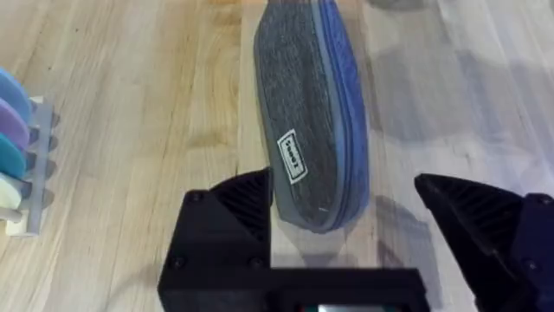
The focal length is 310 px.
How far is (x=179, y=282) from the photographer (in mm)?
99

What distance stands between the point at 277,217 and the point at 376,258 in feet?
0.279

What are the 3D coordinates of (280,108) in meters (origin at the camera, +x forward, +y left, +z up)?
(0.242, -0.004, 0.039)

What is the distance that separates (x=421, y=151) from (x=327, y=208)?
139mm

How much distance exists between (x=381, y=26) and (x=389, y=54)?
3.9 centimetres

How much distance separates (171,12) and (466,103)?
1.068ft

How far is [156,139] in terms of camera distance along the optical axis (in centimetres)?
29.0

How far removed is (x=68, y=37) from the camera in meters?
0.336

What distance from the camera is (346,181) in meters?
0.192

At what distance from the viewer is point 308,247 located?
25.4 cm

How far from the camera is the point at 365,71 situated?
325mm

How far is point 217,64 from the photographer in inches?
12.79

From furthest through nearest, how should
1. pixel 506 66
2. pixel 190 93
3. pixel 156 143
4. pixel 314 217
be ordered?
1. pixel 506 66
2. pixel 190 93
3. pixel 156 143
4. pixel 314 217

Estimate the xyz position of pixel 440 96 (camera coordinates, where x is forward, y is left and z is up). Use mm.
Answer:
(314, -165, 62)

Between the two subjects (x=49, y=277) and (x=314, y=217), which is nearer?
(x=314, y=217)

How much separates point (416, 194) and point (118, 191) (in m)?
0.257

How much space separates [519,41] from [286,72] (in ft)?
0.948

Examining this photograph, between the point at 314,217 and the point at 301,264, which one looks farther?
the point at 301,264

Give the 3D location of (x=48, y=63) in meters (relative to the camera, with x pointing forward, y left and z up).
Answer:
(0.322, 0.231, 0.097)

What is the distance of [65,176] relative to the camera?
0.274 meters

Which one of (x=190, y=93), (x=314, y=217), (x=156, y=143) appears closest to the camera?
(x=314, y=217)

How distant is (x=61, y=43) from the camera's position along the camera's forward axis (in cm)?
33.2

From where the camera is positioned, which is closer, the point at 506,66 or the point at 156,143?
the point at 156,143
